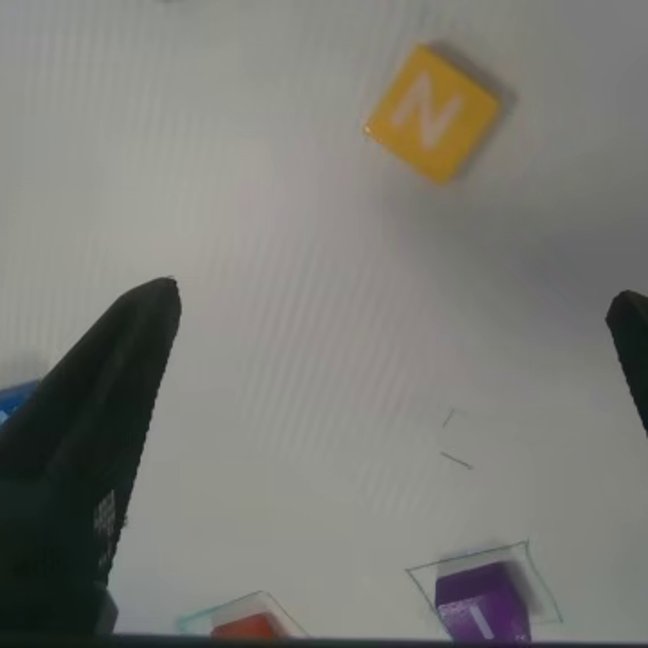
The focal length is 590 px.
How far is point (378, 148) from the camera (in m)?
0.191
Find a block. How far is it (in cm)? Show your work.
Position in the image: (434, 114)
Edges: (390, 86), (475, 147)
Size in the image = sqrt((475 - 390)^2 + (147 - 86)^2) = 105 px
Real size ≈ 3.0 cm
Depth = focal length * real size / size in the image = 590 * 3.0 / 105 = 16.9 cm
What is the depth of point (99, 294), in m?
0.228
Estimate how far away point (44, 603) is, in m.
0.066
